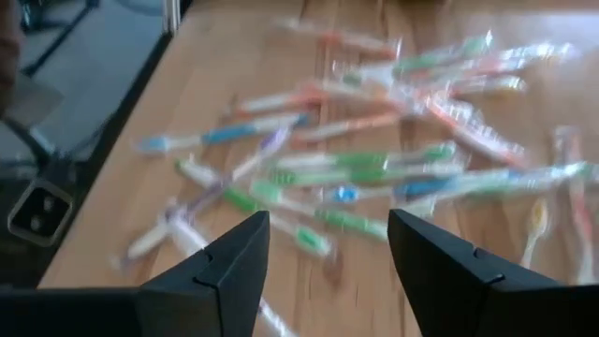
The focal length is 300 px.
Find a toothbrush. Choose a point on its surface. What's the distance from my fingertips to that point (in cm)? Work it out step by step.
Where the fingertips would meet: at (335, 220), depth ≈ 10.9 cm
Toothbrush: at (154, 145), depth ≈ 32.8 cm
Ahead = object depth - fingertip depth = 32.8 - 10.9 = 21.9 cm
Right of the fingertips ≈ -17.4 cm
Down from the fingertips ≈ -4.3 cm
Straight-line distance = √(ahead² + right² + down²) = √(21.9² + (-17.4)² + (-4.3)²) = 28.3 cm
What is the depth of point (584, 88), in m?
0.350
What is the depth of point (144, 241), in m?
0.267
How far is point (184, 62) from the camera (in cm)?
41.1
